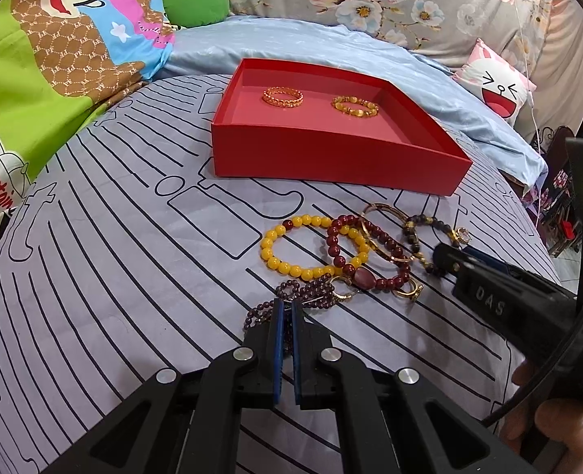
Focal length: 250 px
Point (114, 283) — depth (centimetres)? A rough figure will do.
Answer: 13 cm
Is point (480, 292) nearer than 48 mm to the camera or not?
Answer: no
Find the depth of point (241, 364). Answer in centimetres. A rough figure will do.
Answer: 7 cm
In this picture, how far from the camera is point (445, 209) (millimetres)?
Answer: 221 mm
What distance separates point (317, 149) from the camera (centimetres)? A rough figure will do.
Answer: 18 cm
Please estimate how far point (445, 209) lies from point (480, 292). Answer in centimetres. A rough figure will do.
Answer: 16 cm
